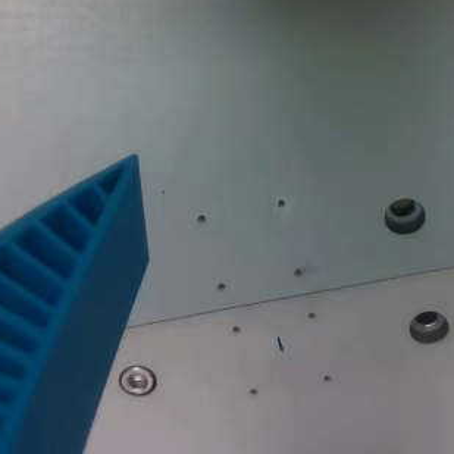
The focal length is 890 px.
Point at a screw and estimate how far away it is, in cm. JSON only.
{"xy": [137, 381], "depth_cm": 43.8}
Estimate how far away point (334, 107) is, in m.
0.380
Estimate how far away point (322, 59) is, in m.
0.370
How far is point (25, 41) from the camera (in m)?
0.365
